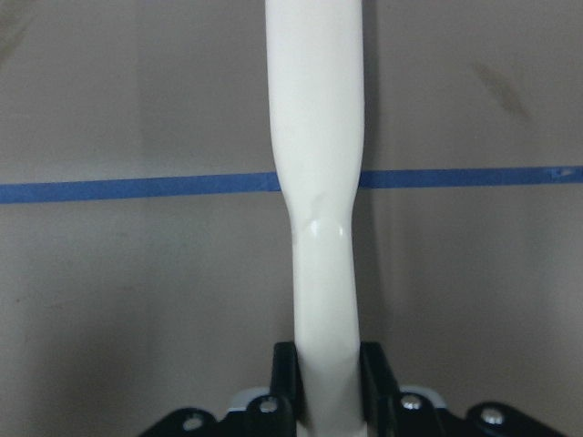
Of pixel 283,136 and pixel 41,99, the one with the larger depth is pixel 41,99.
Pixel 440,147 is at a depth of 23.7 cm.
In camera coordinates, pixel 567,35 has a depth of 24.6 cm.
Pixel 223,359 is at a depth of 22.1 cm.
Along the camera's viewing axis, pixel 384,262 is 23.1 cm out.
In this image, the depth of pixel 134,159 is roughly 22.2 cm.
